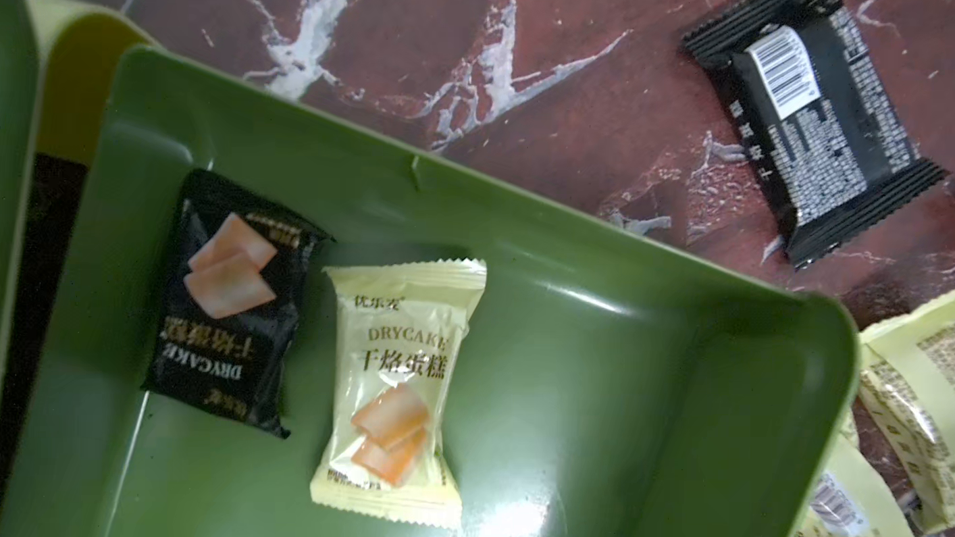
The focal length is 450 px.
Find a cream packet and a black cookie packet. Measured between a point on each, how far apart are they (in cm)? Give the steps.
Cream packet: at (382, 473), depth ≈ 15.6 cm
Black cookie packet: at (242, 246), depth ≈ 14.8 cm
Offset in the image plane ≈ 8.5 cm
Depth offset = 15.6 − 14.8 = 0.8 cm
Distance = √(offset in the image plane² + depth offset²) = √(8.5² + 0.8²) = 8.5 cm
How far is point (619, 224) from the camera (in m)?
0.17
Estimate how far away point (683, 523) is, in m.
0.14
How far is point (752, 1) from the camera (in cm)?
15.9
